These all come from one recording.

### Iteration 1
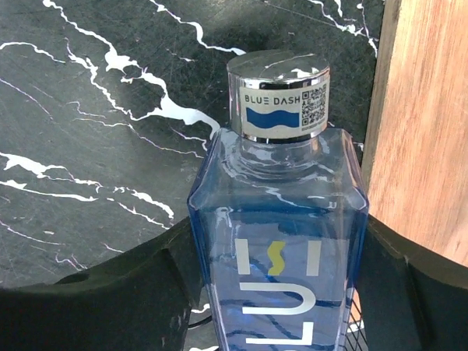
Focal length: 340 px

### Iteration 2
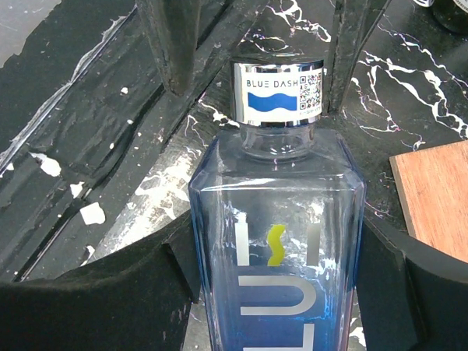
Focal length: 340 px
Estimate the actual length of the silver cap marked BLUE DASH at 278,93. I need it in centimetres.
3.0 cm

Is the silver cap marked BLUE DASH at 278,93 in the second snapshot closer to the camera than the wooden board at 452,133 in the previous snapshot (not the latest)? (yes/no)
Yes

